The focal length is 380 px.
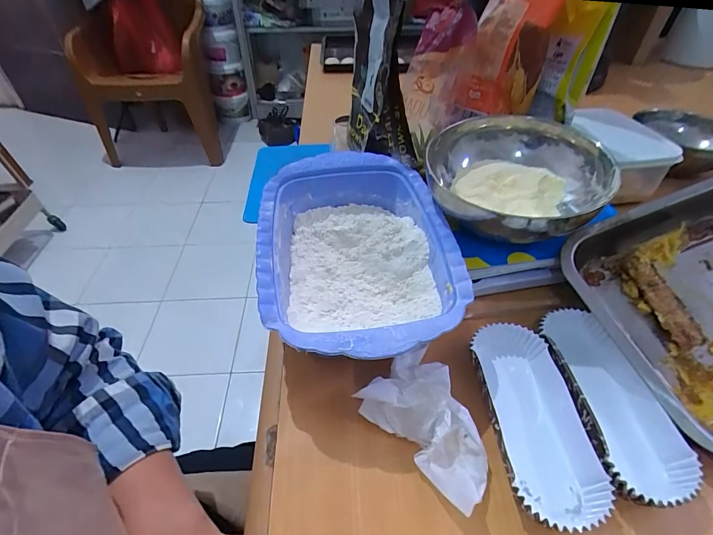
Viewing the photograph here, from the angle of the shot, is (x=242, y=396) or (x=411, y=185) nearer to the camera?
(x=411, y=185)

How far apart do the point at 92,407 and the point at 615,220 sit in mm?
465

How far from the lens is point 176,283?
171.8 centimetres

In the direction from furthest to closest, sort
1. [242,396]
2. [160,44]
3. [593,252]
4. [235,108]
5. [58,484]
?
[235,108], [160,44], [242,396], [593,252], [58,484]

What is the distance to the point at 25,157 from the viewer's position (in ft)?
6.950

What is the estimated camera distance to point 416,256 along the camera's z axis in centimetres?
36.8

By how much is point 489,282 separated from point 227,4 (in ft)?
7.006

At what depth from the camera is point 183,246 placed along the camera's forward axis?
1.660m

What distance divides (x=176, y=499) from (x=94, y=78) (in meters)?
2.069

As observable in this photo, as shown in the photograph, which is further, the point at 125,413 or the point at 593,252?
the point at 593,252

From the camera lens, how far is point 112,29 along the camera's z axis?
179.7cm

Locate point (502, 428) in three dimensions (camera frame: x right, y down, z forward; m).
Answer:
(0.118, 0.129, 0.303)

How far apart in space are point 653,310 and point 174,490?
0.407 meters

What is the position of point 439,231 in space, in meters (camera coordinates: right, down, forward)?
(0.080, -0.035, 0.360)

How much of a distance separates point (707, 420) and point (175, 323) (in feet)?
4.847

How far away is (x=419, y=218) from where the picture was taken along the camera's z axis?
15.25 inches

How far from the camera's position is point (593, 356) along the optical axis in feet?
1.083

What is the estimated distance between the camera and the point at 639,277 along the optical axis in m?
0.338

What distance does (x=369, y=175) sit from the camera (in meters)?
0.439

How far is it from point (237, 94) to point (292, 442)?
89.83 inches

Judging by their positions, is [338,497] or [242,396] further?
[242,396]

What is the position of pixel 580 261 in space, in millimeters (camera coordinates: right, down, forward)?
(211, -6, 354)

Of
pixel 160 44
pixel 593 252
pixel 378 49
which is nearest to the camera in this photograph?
pixel 593 252
